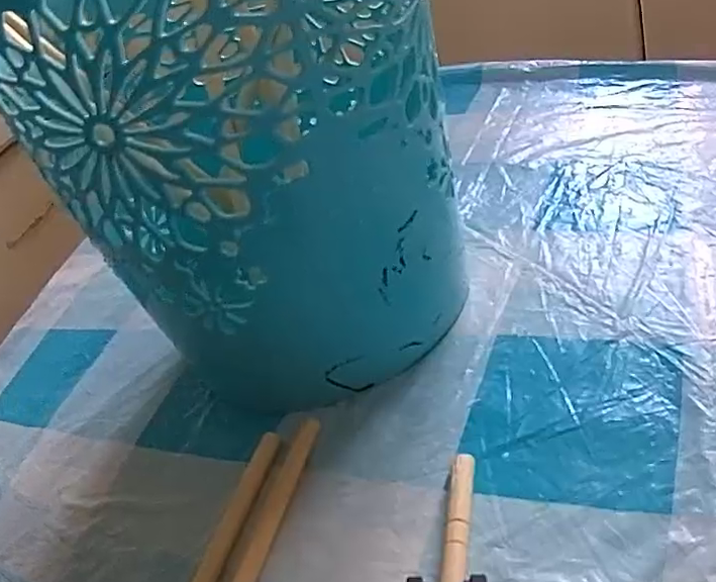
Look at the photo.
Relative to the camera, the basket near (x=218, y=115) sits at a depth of 12 centimetres.
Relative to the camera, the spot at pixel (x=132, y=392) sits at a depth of 22 centimetres.
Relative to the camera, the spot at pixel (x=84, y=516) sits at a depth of 18 centimetres.
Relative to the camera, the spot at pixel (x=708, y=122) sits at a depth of 25 centimetres.
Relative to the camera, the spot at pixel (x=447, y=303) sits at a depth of 18 centimetres.
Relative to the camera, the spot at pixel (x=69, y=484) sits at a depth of 19 centimetres.
